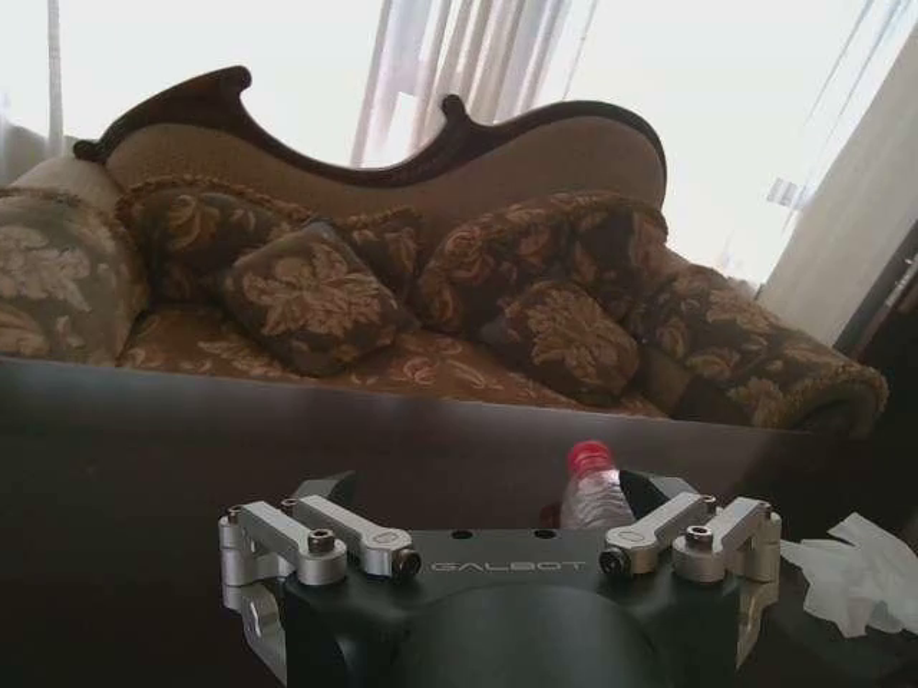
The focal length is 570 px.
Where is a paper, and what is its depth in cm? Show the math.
Location: (862, 576)
Endpoints: (846, 518), (854, 635)
Apparent span = √((854 - 846)² + (635 - 518)²) = 117 px
Actual span ≈ 8.1 cm
Depth = focal length × actual span / apparent span = 570 × 8.1 / 117 = 39.5 cm
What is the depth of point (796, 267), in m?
2.288
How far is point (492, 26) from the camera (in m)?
2.021
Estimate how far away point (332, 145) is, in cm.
206.3
